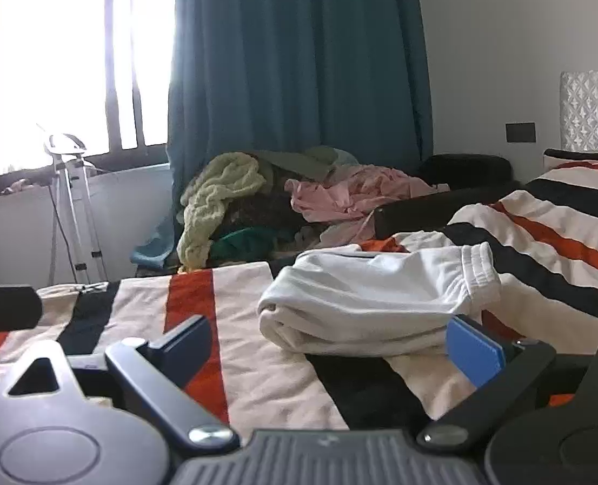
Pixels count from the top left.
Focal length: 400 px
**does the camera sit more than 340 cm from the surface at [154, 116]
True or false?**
False.

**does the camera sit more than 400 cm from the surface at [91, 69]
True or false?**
False.

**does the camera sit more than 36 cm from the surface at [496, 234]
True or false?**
True.

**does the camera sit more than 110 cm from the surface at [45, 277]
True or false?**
True.

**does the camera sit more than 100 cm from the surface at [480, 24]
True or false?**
True.

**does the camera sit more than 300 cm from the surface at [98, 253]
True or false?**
False.

